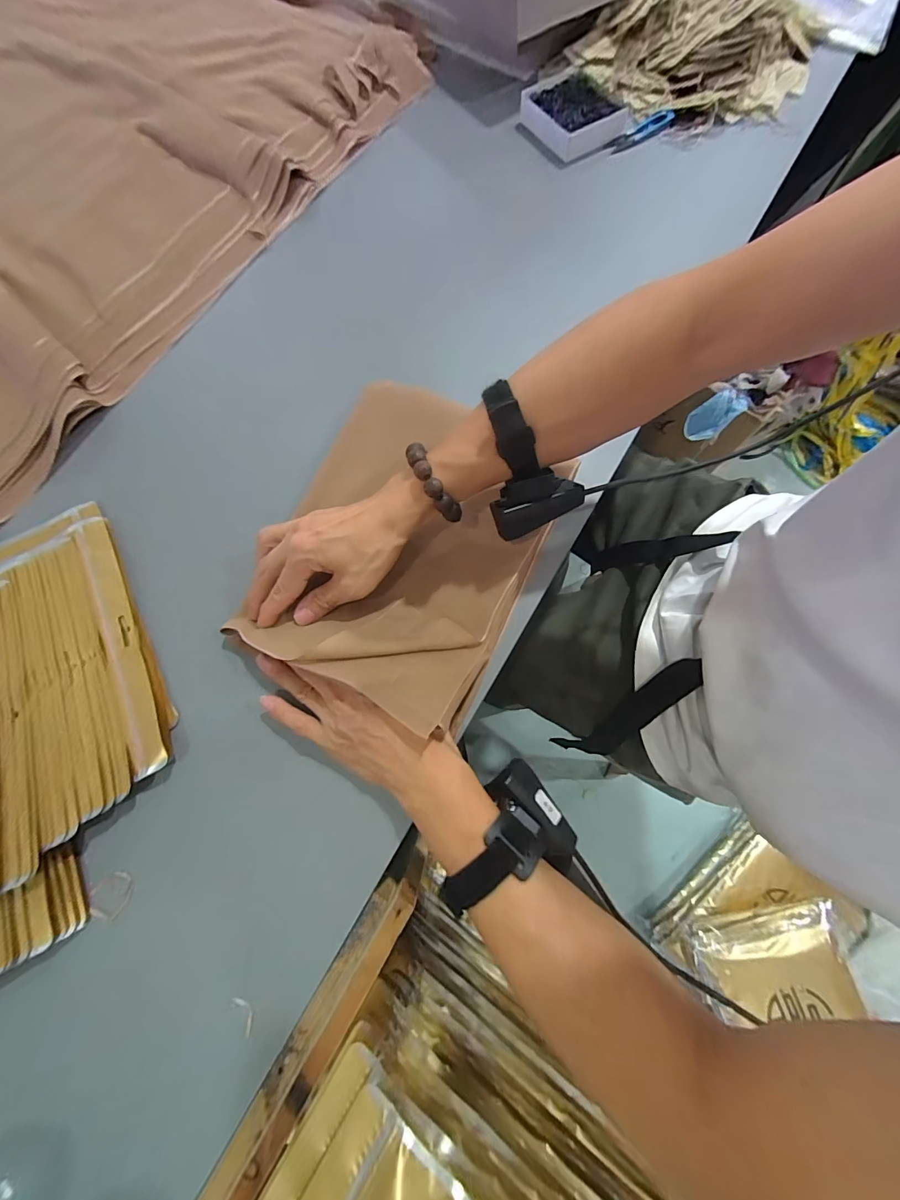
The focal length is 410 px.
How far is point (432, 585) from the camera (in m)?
0.337
